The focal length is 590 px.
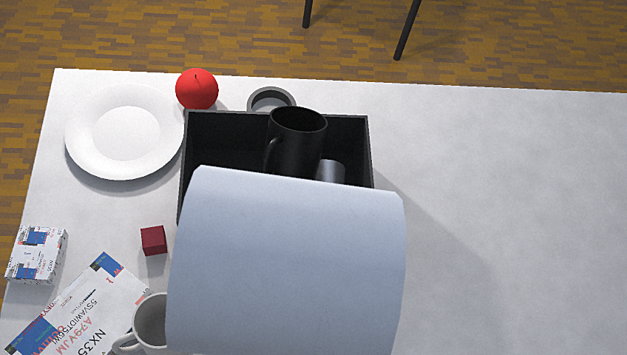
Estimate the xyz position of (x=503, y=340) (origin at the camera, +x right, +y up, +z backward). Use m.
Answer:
(0.308, -0.264, -0.950)

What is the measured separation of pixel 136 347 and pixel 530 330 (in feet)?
2.044

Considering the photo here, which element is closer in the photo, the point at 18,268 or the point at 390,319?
the point at 390,319

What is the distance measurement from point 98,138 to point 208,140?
197mm

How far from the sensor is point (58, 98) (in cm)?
107.2

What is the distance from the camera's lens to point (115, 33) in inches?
86.22

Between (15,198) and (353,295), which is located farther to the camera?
(15,198)

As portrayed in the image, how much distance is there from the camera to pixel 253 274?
0.291 m

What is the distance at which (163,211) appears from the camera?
990 mm

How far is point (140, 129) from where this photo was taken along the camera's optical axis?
1057mm

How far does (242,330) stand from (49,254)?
28.13 inches

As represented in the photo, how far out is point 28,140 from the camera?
1.938 metres

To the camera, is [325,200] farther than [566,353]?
No

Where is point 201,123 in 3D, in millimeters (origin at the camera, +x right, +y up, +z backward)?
(-187, 91, -979)

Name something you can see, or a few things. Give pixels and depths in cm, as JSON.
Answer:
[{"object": "plate", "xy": [124, 131], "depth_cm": 105.1}, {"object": "box", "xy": [36, 255], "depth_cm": 90.3}, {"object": "block", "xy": [154, 240], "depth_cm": 92.6}, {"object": "mug", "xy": [294, 144], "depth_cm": 86.9}]

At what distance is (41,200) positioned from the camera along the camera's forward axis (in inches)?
38.37

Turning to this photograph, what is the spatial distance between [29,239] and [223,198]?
28.79 inches

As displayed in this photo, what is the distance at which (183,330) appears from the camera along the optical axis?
0.974 ft
